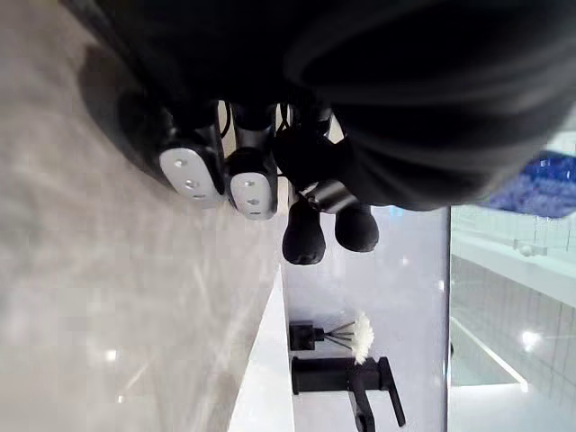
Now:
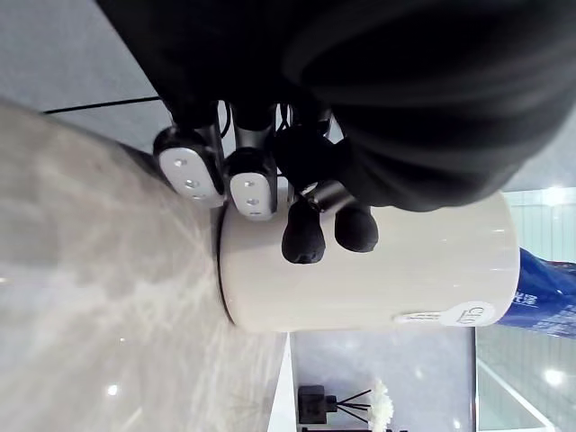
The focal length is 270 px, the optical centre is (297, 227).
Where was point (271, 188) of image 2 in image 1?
on the gripper
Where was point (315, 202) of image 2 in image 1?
on the gripper
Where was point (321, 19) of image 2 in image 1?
on the gripper
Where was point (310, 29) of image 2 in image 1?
on the gripper
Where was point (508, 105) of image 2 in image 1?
on the gripper
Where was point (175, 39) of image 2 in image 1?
on the gripper
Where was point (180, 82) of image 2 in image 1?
on the gripper
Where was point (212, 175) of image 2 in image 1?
on the gripper
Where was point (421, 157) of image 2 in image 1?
on the gripper
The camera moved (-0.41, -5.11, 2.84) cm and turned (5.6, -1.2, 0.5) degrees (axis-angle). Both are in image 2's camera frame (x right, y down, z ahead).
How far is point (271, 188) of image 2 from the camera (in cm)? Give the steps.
In image 1: it moves with the camera, so can't triangulate
Depth by eye ≈ 9.8 cm
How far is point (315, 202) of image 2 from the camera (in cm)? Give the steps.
In image 1: it moves with the camera, so can't triangulate
Depth by eye ≈ 9.5 cm
